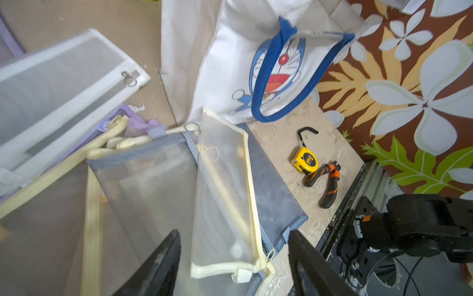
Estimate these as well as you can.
Q: Would you say my fingertips are to the left of the blue-grey pouch at pixel <273, 197>?
A: Yes
Q: Should the gripper translate right or left in the image frame to decrease separation from the pencil pouch at pixel <222, 192>?
A: Left
